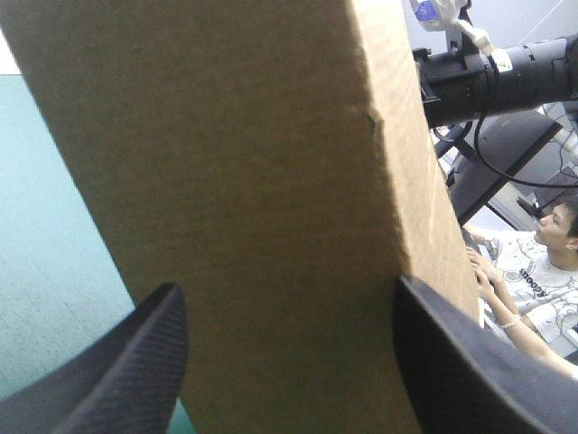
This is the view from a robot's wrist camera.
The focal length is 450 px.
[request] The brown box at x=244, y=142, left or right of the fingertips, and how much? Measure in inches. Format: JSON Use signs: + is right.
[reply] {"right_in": -0.5}
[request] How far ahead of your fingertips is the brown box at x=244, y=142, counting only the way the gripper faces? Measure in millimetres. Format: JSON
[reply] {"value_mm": 10}
